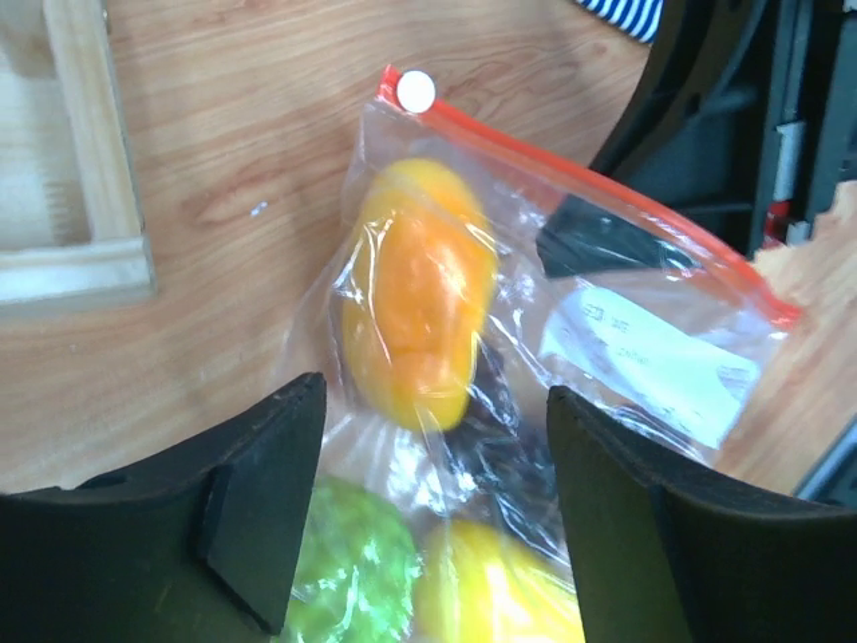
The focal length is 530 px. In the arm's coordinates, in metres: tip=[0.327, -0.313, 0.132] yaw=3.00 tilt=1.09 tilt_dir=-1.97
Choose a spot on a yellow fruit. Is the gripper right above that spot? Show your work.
Yellow fruit: pixel (423, 257)
Where the gripper would land: (330, 396)
Offset right in the picture ≈ 0.018 m
Offset up in the picture ≈ 0.056 m
Picture right, in the arm's axes = (cos(yaw), sin(yaw)) = (cos(3.00), sin(3.00)) = (-0.990, 0.141)
Picture up, in the arm's axes = (-sin(yaw), cos(yaw)) = (-0.141, -0.990)
Move = offset right × picture right + offset up × picture up = 0.018 × (-0.990, 0.141) + 0.056 × (-0.141, -0.990) = (-0.026, -0.053) m
Target = tip + move = (0.327, -0.313) + (-0.026, -0.053) = (0.301, -0.366) m
Length of the move = √((-0.026)² + (-0.053)²) = 0.059 m
Lined up (within 0.02 m)? 0.059 ≥ 0.02, so no
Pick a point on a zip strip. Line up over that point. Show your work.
Zip strip: pixel (650, 215)
Where the gripper would land: (330, 396)
Offset right in the picture ≈ 0.086 m
Offset up in the picture ≈ 0.069 m
Picture right, in the arm's axes = (cos(yaw), sin(yaw)) = (cos(3.00), sin(3.00)) = (-0.990, 0.141)
Picture up, in the arm's axes = (-sin(yaw), cos(yaw)) = (-0.141, -0.990)
Move = offset right × picture right + offset up × picture up = 0.086 × (-0.990, 0.141) + 0.069 × (-0.141, -0.990) = (-0.095, -0.056) m
Target = tip + move = (0.327, -0.313) + (-0.095, -0.056) = (0.232, -0.369) m
Length of the move = √((-0.095)² + (-0.056)²) = 0.110 m
Lined up already (within 0.02 m)? 0.110 ≥ 0.02, so no
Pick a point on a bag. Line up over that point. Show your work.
Bag: pixel (496, 275)
Where the gripper would land: (330, 396)
Offset right in the picture ≈ 0.047 m
Offset up in the picture ≈ 0.050 m
Picture right, in the arm's axes = (cos(yaw), sin(yaw)) = (cos(3.00), sin(3.00)) = (-0.990, 0.141)
Picture up, in the arm's axes = (-sin(yaw), cos(yaw)) = (-0.141, -0.990)
Move = offset right × picture right + offset up × picture up = 0.047 × (-0.990, 0.141) + 0.050 × (-0.141, -0.990) = (-0.054, -0.043) m
Target = tip + move = (0.327, -0.313) + (-0.054, -0.043) = (0.273, -0.356) m
Length of the move = √((-0.054)² + (-0.043)²) = 0.069 m
Lined up already (within 0.02 m)? 0.069 ≥ 0.02, so no
